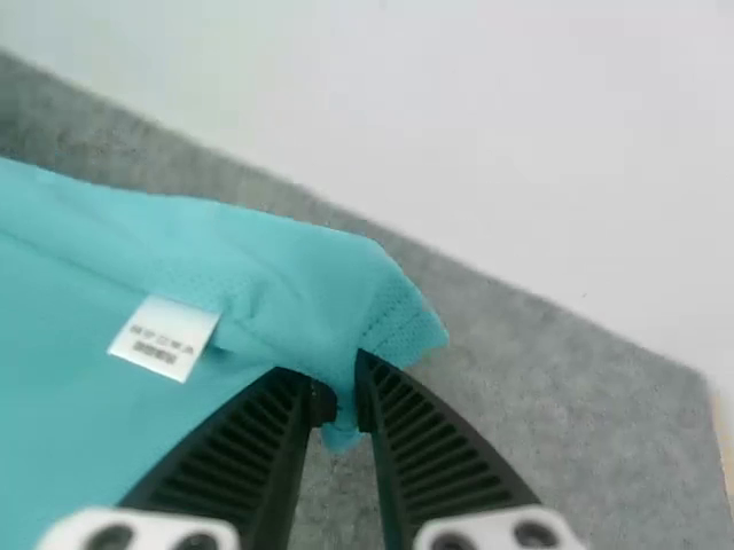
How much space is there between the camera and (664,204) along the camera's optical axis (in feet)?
0.988

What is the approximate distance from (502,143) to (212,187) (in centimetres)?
16.4

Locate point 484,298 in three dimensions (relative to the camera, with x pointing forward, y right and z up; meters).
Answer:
(0.367, 0.076, -0.016)

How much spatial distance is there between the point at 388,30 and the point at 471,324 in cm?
19.5

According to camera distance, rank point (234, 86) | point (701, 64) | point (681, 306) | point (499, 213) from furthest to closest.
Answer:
point (681, 306) → point (499, 213) → point (234, 86) → point (701, 64)

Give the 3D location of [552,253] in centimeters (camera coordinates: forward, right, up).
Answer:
(35.4, 11.9, 1.5)

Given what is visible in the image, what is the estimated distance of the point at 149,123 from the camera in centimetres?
29.2

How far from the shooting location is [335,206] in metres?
0.334

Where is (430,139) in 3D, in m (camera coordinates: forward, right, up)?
(0.285, 0.029, 0.075)

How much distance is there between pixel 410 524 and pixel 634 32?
0.222 meters

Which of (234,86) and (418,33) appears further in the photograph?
(234,86)

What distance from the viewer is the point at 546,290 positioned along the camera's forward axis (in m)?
0.391

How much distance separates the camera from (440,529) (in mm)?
77

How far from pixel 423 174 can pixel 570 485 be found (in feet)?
0.722

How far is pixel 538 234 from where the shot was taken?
0.339 meters

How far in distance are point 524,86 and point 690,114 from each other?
0.081 meters

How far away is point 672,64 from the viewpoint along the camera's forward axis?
0.748 feet

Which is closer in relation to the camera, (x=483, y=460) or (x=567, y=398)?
(x=483, y=460)

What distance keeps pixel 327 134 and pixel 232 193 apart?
65mm

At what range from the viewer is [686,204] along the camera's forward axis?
0.979 feet

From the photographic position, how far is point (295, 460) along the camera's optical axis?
10.6 centimetres

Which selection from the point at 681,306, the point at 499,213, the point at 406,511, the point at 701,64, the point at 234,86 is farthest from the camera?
the point at 681,306

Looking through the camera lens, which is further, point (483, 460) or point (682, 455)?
point (682, 455)
